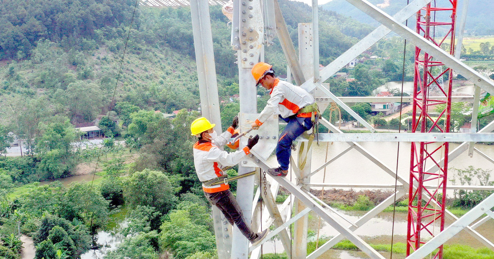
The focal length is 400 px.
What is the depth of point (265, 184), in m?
5.301
